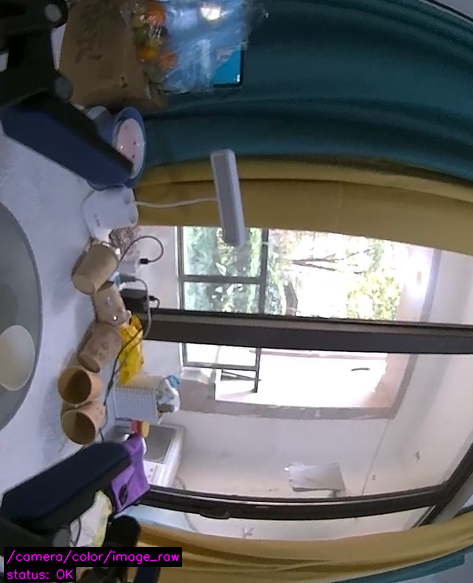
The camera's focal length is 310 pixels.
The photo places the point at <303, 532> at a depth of 44.7 in.
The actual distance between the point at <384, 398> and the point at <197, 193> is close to 33.5 in.
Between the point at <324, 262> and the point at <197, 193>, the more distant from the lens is the point at <324, 262>.
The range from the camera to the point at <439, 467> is 39.3 in.
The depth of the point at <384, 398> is 35.7 in.
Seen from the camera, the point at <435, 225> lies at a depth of 20.2 in.
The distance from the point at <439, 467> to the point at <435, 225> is 45.2 in.
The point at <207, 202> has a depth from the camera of 23.3 in.
